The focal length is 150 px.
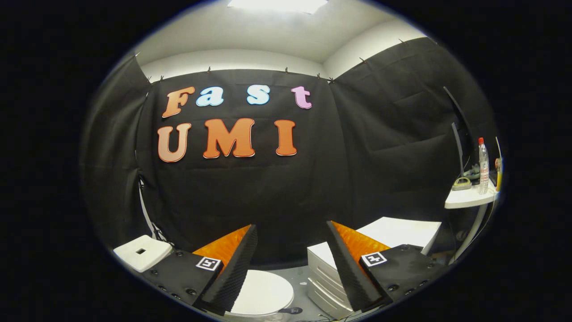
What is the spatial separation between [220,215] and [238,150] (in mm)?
568

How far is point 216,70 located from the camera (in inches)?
38.83

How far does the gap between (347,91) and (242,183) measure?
1.46 meters

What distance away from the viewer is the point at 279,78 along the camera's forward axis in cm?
120.7

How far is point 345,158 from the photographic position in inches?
52.43

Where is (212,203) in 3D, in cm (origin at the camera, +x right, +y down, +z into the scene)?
(-57.4, 30.5, 93.4)

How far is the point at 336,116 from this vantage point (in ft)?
4.47

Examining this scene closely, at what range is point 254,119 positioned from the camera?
3.523 feet

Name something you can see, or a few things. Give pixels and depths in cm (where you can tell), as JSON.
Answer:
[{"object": "white toilet lid", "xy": [264, 293]}, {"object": "larger white box", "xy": [402, 233], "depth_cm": 44.2}, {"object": "small white table", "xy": [469, 199]}, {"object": "clear bottle", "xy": [483, 165]}]

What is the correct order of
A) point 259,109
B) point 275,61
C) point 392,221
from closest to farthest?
1. point 392,221
2. point 259,109
3. point 275,61

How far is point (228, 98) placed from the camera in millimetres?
1014

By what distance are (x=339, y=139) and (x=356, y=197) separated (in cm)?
64.4

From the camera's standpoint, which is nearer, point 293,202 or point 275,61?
point 293,202

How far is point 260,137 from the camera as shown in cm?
107.7

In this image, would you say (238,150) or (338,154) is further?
(338,154)

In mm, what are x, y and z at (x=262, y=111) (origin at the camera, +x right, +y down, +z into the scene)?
(-229, -523, 1104)

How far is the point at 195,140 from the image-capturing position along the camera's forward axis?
0.92 m

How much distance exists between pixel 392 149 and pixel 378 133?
0.20 m
